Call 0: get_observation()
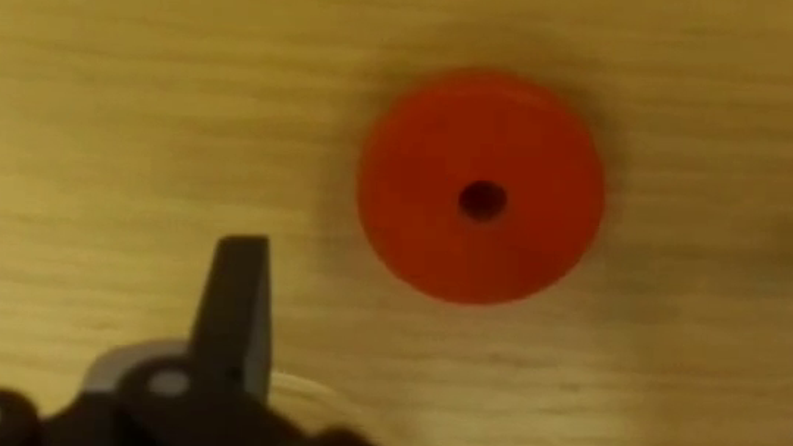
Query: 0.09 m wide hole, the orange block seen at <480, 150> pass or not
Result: Yes.
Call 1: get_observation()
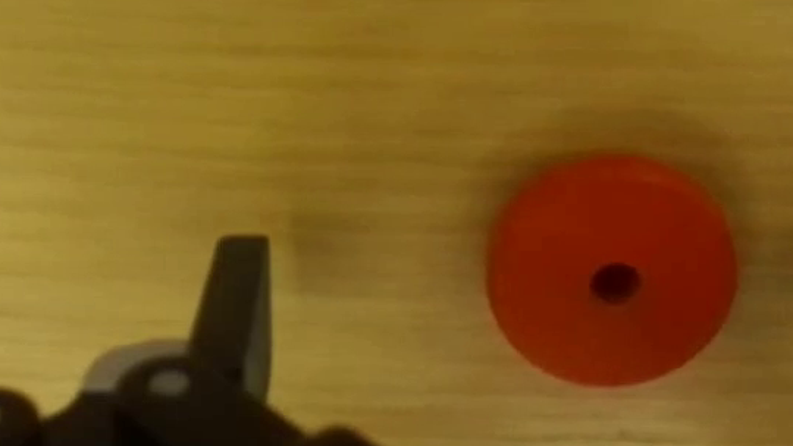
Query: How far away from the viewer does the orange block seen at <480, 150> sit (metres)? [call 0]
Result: 0.158
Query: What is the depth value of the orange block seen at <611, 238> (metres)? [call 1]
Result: 0.159
